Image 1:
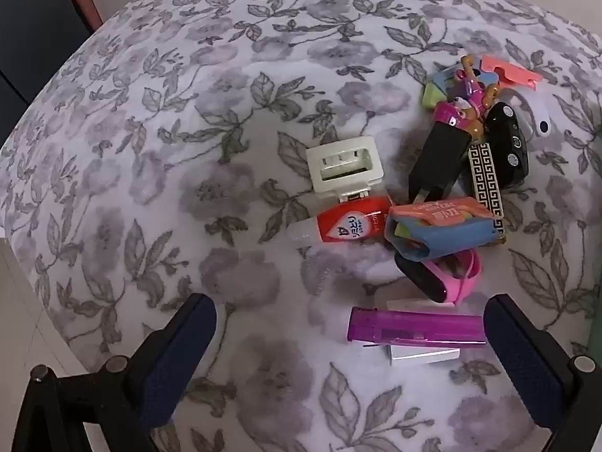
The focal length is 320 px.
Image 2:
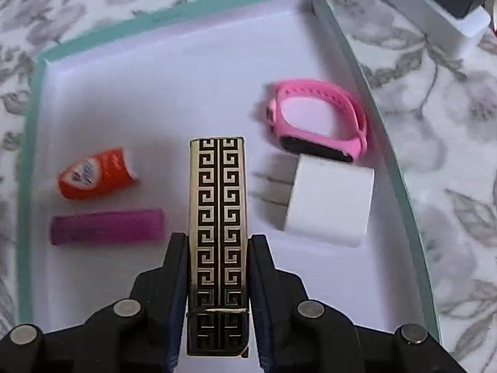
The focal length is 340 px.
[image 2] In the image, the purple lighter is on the left.
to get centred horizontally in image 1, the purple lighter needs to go left.
